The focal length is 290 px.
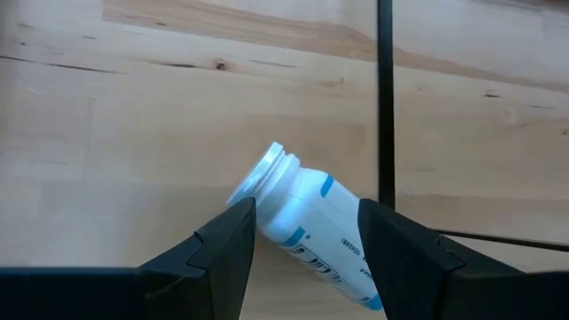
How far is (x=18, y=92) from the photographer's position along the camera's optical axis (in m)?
0.143

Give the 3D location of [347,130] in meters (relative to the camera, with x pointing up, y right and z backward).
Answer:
(0.021, 0.039, -0.184)

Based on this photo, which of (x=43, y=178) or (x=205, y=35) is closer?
(x=43, y=178)

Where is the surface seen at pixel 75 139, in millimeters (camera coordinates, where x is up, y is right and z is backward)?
(12, -108, -146)

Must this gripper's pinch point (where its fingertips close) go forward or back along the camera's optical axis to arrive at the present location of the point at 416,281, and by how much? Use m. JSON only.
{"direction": "back", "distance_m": 0.041}

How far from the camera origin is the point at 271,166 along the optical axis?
124mm

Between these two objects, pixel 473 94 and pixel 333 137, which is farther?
pixel 473 94

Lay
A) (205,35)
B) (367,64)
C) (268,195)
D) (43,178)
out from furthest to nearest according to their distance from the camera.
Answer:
1. (367,64)
2. (205,35)
3. (43,178)
4. (268,195)

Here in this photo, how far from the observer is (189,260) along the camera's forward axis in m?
0.061

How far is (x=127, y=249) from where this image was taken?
0.480 ft

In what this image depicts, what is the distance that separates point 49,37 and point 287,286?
0.185 m

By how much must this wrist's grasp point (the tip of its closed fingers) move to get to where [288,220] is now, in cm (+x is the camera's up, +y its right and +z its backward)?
(-0.4, -0.9, -0.9)

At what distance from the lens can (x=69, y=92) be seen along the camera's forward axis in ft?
0.486

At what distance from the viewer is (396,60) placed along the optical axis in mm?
199

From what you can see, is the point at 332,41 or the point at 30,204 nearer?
the point at 30,204

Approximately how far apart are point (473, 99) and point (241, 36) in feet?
0.567

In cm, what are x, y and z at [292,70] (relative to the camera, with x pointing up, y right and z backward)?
(5.7, 0.4, -18.0)

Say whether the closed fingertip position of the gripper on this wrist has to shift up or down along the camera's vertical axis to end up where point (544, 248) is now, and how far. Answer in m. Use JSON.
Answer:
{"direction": "down", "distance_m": 0.044}

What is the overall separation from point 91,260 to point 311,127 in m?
0.138

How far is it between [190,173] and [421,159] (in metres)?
0.149

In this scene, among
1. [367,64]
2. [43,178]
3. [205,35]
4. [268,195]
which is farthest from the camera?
[367,64]

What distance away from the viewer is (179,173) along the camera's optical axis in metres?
0.156

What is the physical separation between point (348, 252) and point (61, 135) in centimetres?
15.2

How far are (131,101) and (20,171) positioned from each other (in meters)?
0.061

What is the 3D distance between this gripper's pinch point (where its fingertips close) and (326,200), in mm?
15

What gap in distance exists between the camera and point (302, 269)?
0.166 metres

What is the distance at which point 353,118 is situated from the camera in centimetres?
18.6
